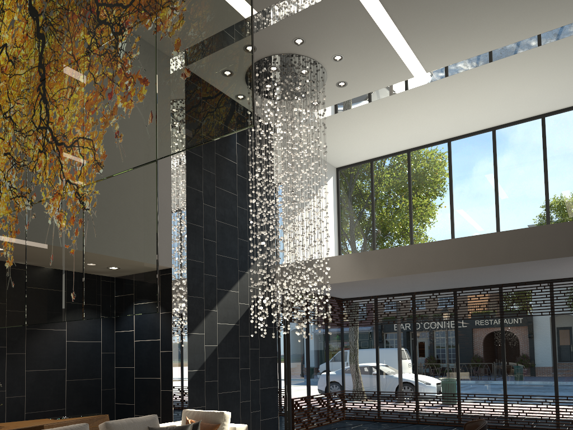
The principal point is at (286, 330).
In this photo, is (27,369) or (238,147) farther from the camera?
(238,147)

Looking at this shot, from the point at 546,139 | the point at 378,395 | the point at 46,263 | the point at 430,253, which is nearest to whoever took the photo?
the point at 46,263

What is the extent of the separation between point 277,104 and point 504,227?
495 cm

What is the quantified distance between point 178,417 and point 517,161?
310 inches

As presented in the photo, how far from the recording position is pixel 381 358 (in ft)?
35.2

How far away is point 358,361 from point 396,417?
1509 mm

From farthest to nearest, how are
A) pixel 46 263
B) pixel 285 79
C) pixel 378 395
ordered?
pixel 378 395
pixel 285 79
pixel 46 263

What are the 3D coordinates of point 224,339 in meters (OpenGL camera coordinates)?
(-1.02, -0.14, -7.85)

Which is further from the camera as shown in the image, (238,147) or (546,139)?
(546,139)

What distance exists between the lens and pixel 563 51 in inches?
283

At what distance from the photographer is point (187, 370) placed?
7144 mm

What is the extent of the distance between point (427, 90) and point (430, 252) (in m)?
2.81

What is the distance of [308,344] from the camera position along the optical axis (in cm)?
994

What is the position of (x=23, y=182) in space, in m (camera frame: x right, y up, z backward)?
(-1.26, 0.71, -2.30)

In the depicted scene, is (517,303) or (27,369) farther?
(517,303)

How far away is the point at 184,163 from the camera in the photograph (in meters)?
7.29

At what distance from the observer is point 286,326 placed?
30.7 feet

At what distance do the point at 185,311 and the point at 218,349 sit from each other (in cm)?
91

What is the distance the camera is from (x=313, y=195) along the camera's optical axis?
731 centimetres

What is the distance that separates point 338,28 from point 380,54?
0.90m

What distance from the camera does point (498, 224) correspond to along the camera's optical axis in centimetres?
944

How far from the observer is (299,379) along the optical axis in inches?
382

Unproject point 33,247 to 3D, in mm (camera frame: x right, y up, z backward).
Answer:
(-1174, 386, -2236)
